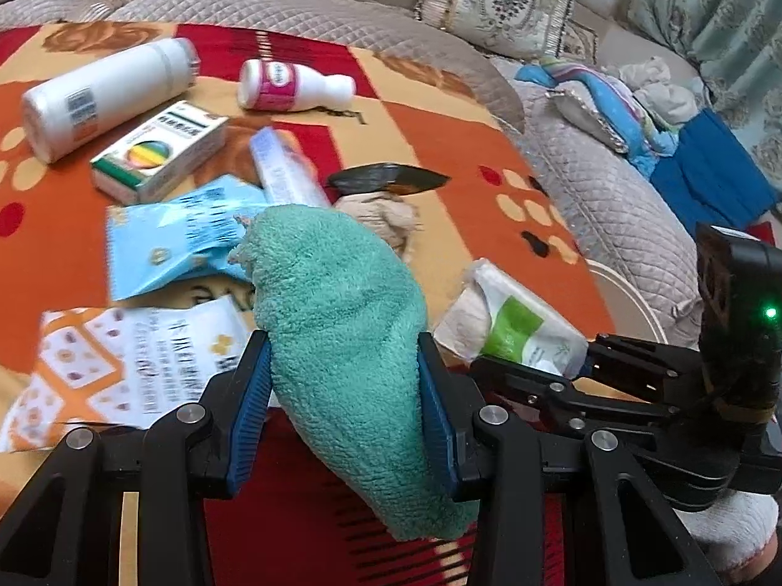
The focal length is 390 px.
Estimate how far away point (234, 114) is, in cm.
33.8
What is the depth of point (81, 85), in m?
0.225
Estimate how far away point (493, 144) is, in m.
0.444
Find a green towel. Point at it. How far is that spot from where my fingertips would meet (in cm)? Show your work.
Where the fingertips would meet: pixel (340, 351), depth ≈ 13.1 cm
Green towel: pixel (347, 336), depth ≈ 10.3 cm
Ahead = object depth - fingertip depth = 10.3 - 13.1 = -2.8 cm
Right of the fingertips ≈ 0.2 cm
Down from the fingertips ≈ -1.1 cm
Straight-line distance = √(ahead² + right² + down²) = √((-2.8)² + 0.2² + (-1.1)²) = 3.0 cm
